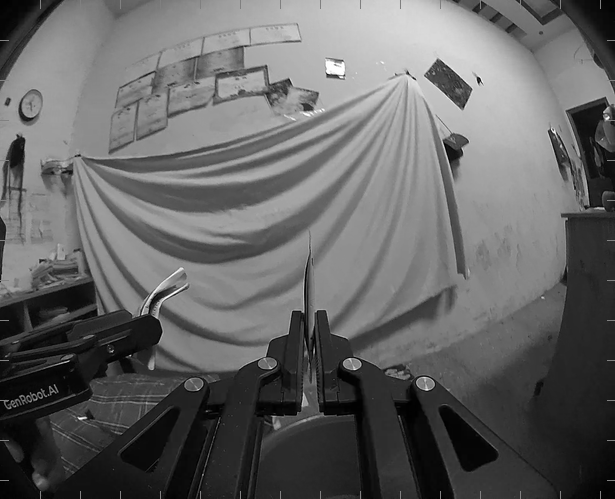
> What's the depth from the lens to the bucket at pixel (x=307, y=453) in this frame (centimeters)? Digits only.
28.2
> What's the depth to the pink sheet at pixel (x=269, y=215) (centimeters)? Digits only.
90.6
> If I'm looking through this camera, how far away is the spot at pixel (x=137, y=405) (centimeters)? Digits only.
24.9
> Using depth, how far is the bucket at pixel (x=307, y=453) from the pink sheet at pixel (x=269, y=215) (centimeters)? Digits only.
79.6
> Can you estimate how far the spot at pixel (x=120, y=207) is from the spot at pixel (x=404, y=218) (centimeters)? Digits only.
126.7
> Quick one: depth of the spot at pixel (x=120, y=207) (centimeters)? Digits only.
81.7
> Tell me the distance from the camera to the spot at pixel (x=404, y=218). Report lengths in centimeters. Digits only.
93.8
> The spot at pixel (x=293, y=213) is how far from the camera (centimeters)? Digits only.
90.9
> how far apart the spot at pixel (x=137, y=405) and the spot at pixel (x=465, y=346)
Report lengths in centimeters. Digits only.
141.6
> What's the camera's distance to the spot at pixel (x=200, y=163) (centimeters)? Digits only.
85.8
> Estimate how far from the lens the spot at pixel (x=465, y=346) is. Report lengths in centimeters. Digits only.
101.6
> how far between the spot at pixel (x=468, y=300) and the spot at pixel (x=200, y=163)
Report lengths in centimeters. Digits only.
149.8
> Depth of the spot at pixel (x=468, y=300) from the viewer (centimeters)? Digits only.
107.4
